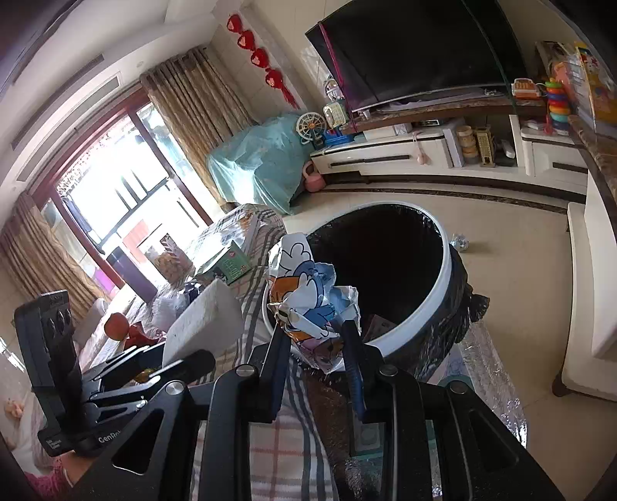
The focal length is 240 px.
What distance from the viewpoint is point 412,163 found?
118.1 centimetres

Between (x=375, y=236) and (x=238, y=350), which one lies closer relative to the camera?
(x=238, y=350)

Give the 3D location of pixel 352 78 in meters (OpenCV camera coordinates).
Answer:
(0.250, -1.187, 1.154)

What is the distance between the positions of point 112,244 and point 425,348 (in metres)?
4.38

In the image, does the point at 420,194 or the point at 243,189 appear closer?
the point at 420,194

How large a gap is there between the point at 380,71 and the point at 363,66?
112 mm

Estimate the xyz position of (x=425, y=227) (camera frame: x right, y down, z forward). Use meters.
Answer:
(0.117, -0.039, 0.225)

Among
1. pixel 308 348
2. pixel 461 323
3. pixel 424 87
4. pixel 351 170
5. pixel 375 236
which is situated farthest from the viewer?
pixel 351 170

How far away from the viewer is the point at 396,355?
0.16 meters

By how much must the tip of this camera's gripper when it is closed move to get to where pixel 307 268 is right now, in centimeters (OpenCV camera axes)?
(-0.4, -3.5, -1.8)

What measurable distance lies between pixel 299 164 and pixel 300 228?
0.61m

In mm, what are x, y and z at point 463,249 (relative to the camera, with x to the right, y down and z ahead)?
(569, -58, 773)

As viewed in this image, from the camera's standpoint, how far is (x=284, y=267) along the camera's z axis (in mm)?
108

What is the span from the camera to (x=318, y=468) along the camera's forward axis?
0.459 ft

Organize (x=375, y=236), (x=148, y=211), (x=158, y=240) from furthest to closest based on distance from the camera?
(x=148, y=211)
(x=158, y=240)
(x=375, y=236)

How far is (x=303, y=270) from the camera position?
110 millimetres

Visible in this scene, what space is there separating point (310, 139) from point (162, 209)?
3013mm

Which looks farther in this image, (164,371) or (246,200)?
(246,200)

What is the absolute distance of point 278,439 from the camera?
156mm

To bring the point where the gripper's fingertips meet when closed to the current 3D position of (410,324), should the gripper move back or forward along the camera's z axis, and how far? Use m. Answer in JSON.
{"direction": "forward", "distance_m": 0.022}

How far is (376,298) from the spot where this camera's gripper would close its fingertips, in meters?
0.23

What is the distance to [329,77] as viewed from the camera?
1.43 metres

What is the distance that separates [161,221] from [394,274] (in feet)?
13.66

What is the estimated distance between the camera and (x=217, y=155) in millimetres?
2112

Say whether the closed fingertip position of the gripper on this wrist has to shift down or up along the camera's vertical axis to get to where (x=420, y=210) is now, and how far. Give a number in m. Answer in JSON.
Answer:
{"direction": "up", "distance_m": 0.093}

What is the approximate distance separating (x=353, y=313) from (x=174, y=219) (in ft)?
13.90

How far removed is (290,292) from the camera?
0.10m
